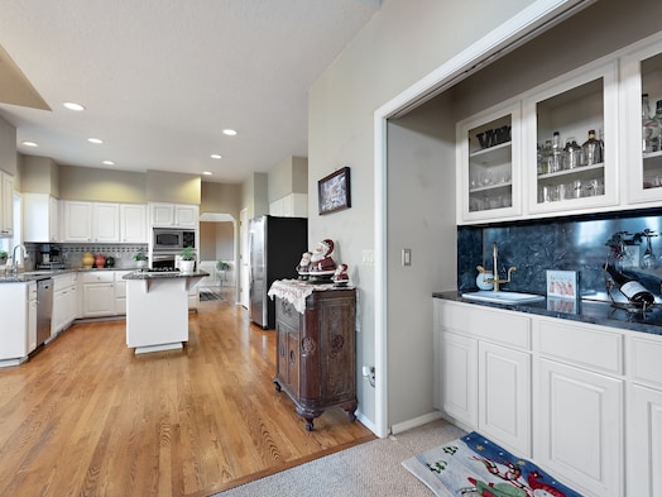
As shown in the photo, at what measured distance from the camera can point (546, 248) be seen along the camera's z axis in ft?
7.19

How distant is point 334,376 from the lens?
2.31m

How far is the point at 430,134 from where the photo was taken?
7.65ft

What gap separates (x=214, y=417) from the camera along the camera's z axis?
8.01ft

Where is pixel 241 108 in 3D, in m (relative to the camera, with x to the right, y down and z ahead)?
(-0.96, -1.53, 3.64)

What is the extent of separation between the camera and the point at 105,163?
6005mm

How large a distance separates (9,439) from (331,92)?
10.9ft

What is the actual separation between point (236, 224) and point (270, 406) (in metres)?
5.82

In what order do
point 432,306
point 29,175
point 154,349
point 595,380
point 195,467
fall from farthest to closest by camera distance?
point 29,175 > point 154,349 > point 432,306 > point 195,467 > point 595,380

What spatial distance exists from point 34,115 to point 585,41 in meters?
5.27

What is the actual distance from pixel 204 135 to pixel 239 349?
286 centimetres

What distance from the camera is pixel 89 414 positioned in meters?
2.52

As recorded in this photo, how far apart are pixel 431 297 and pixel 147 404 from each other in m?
2.38

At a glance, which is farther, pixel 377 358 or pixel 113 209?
pixel 113 209

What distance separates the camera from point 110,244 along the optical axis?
6506mm

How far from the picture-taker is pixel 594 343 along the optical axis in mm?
1439

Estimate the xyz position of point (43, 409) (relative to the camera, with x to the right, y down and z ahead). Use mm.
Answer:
(-2201, 1232, 2613)

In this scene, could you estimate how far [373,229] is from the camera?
86.3 inches

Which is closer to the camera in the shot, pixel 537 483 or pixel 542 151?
pixel 537 483

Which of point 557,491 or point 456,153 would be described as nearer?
point 557,491

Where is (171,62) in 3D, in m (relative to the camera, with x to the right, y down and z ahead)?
(-1.30, -1.52, 2.75)

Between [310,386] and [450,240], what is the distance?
4.72 ft

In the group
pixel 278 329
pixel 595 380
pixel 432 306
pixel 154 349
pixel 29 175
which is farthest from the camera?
pixel 29 175
